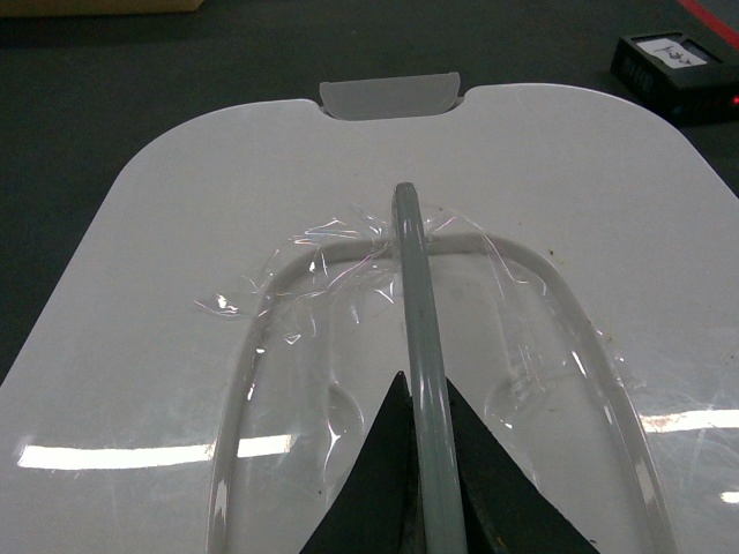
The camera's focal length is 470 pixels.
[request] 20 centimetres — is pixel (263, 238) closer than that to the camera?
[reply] yes
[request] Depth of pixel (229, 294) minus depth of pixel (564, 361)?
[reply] 2.0 centimetres
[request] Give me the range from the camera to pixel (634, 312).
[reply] 13.3 centimetres
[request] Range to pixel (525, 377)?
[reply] 12.2 centimetres
